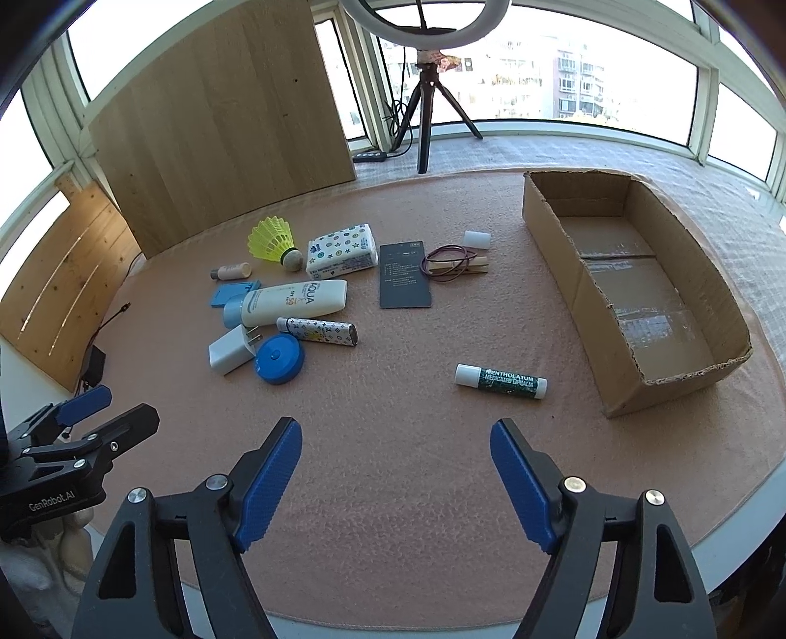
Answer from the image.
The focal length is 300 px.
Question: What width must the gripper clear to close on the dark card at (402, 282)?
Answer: About 4.5 centimetres

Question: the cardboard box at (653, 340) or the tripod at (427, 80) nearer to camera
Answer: The cardboard box

